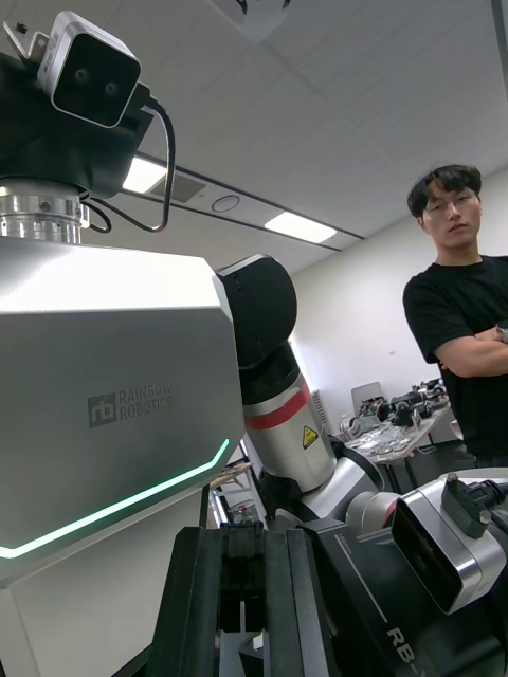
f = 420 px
For pixel (x=352, y=145) versus pixel (x=302, y=116), the deeper object is pixel (x=352, y=145).
Looking through the camera, pixel (x=77, y=328) is about 20 centimeters away.
The distance from the camera to pixel (x=28, y=257) is 21 centimeters.
